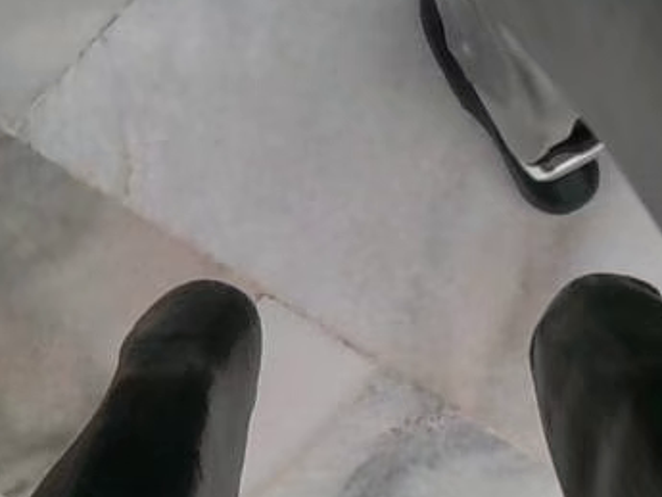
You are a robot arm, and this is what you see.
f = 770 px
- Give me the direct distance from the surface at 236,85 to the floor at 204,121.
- Roughly 3.5 cm.
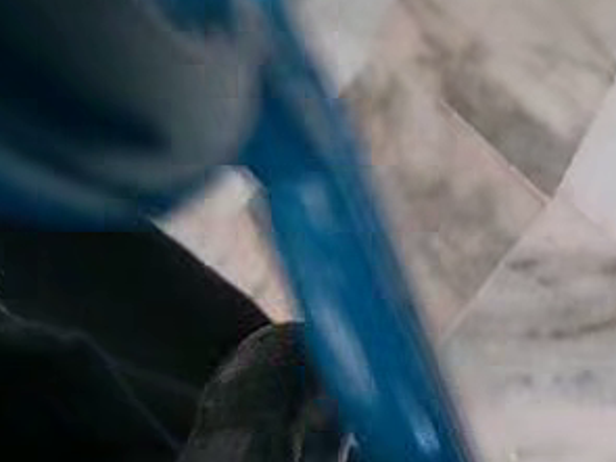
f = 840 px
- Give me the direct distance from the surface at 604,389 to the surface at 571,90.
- Roughly 33.3 cm.
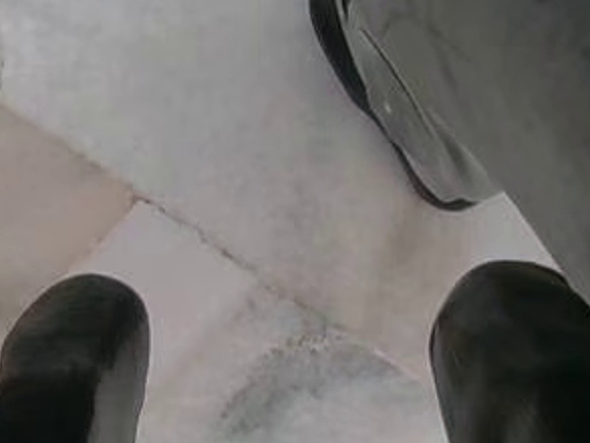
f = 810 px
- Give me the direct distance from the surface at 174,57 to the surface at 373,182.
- Roughly 16.3 cm.
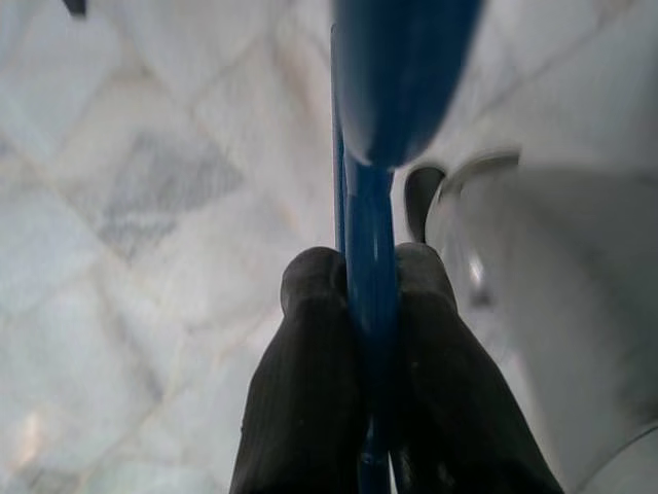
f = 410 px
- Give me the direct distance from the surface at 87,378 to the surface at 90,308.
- Roughly 12.3 cm.
